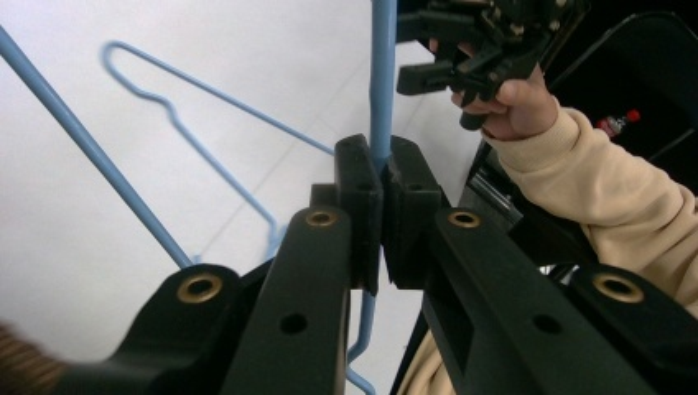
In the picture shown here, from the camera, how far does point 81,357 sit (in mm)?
225

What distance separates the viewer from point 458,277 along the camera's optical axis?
0.218 ft

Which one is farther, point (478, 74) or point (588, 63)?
point (588, 63)

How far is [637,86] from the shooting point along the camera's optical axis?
1.051 m

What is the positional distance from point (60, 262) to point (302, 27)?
347mm

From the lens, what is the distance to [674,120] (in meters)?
1.078

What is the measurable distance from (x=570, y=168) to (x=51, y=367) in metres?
0.460

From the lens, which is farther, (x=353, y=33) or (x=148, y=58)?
(x=353, y=33)

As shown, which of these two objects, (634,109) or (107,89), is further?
(634,109)

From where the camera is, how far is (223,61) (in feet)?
1.187

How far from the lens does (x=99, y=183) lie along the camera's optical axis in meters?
0.268

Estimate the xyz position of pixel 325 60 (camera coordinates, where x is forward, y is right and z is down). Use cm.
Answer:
(43.1, -2.9, -16.6)

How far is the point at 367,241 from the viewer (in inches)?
3.56

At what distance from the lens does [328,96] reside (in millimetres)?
412

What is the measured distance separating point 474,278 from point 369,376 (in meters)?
0.286

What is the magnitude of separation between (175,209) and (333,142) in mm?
175

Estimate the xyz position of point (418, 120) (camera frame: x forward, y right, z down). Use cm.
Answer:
(46.8, 9.2, -10.1)
